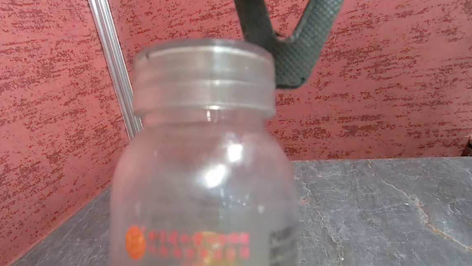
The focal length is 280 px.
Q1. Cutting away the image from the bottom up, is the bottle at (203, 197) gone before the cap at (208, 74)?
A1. yes

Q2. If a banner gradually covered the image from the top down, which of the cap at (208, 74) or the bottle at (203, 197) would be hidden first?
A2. the cap

